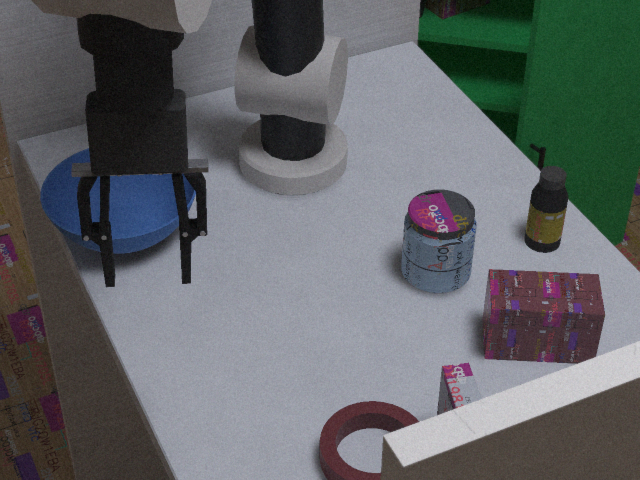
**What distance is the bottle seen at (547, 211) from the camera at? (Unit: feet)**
4.6 ft

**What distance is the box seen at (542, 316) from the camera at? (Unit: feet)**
4.2 ft

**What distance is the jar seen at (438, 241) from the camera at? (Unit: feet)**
4.4 ft

